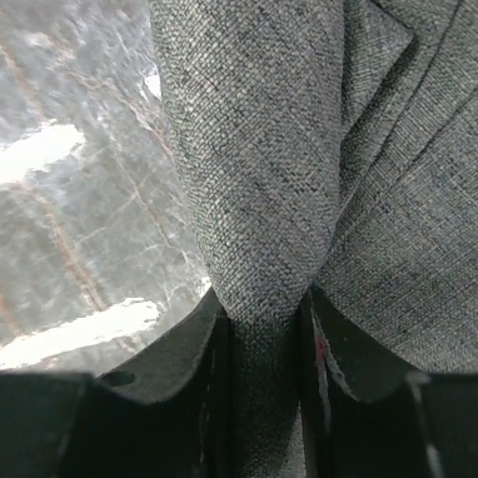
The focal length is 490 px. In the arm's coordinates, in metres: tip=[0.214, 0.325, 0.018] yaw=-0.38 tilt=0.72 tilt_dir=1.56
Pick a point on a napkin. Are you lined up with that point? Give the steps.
Napkin: at (477, 168)
Going straight down, the gripper lands at: (275, 279)
Gap right in the image ~ 0.057 m
Gap up in the image ~ 0.037 m
Image right, in the arm's axes = (cos(yaw), sin(yaw)) = (cos(-0.38), sin(-0.38)) = (0.929, -0.371)
Image up, in the arm's axes = (-sin(yaw), cos(yaw)) = (0.371, 0.929)
Move = gap right * image right + gap up * image up = 0.057 * (0.929, -0.371) + 0.037 * (0.371, 0.929) = (0.067, 0.013) m
New position = tip + move = (0.214, 0.325) + (0.067, 0.013) = (0.281, 0.338) m
Distance to move = sqrt(0.067**2 + 0.013**2) = 0.068 m
Lined up (within 0.02 m)? 0.068 >= 0.02, so no
